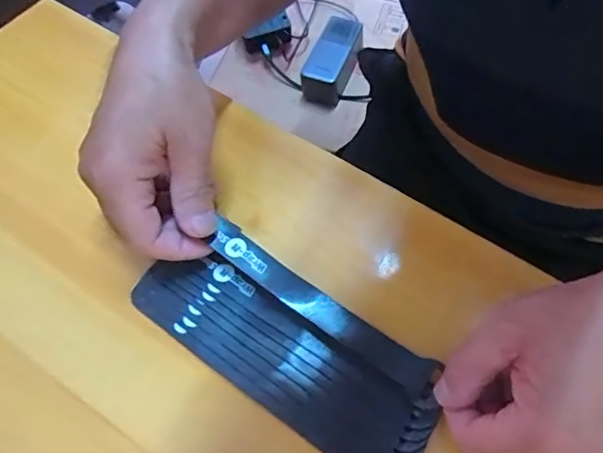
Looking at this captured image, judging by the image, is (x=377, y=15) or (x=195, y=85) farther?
(x=377, y=15)

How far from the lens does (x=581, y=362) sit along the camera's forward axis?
22.1cm

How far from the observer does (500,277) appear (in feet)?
1.040

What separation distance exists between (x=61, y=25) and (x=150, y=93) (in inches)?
11.04

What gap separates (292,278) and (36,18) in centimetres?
35.1

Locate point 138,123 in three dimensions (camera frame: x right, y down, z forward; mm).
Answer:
(-88, -59, 289)

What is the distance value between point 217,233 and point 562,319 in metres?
0.211

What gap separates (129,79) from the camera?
0.293 metres

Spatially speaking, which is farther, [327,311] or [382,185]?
[382,185]

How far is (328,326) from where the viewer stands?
32.3 cm

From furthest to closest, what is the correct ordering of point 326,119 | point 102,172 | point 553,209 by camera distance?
point 326,119
point 553,209
point 102,172

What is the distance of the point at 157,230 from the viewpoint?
0.316 metres

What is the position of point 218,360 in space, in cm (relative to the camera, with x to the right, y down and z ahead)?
(-4.7, 7.8, 32.6)

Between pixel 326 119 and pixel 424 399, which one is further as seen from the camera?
pixel 326 119

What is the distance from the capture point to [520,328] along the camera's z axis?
0.243 metres

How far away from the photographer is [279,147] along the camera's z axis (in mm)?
389

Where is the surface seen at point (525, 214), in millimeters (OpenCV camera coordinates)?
(201, -10, 419)

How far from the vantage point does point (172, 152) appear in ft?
0.990

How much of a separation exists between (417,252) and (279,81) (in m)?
0.473

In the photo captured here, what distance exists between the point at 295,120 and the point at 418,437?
0.526m

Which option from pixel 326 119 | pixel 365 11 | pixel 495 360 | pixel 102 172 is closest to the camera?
pixel 495 360

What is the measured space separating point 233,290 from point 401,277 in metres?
0.112

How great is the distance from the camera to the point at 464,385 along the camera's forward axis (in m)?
0.259
